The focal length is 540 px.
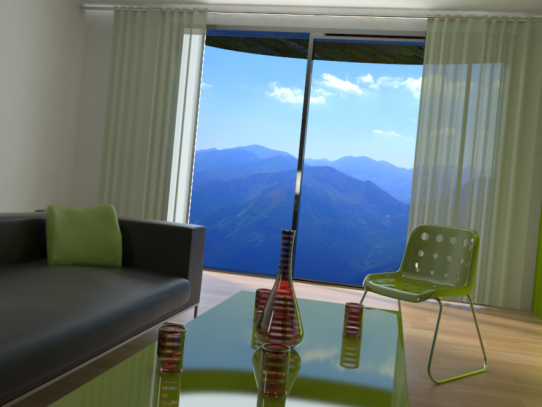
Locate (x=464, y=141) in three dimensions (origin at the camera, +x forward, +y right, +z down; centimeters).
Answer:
(486, 175, -56)

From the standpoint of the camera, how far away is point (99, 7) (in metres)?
5.62

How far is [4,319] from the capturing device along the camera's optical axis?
1847mm

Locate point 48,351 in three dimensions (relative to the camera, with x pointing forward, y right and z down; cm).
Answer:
(179, -72, 48)

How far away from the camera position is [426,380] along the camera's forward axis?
2.72m

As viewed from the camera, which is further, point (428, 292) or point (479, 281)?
point (479, 281)

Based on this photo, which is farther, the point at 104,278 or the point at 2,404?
the point at 104,278

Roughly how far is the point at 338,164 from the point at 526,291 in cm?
678

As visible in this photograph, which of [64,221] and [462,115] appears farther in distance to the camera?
[462,115]

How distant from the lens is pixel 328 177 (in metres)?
11.4

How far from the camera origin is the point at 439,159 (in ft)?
16.2

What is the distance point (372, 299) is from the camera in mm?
4742

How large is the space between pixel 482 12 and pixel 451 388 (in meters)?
3.57

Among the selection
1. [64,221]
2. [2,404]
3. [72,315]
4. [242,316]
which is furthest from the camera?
[64,221]

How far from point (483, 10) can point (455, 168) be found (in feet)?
4.68

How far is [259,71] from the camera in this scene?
1144cm

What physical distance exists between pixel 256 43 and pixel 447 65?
7104 mm

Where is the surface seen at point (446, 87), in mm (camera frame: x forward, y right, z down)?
(4913, 1598, -1055)

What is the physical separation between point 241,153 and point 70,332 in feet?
31.7

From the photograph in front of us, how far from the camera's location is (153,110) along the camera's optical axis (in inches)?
218

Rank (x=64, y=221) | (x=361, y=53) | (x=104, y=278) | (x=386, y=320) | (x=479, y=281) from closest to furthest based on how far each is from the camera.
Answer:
(x=386, y=320)
(x=104, y=278)
(x=64, y=221)
(x=479, y=281)
(x=361, y=53)

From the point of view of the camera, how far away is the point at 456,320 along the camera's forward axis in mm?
4190

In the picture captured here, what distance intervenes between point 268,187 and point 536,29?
7.32m
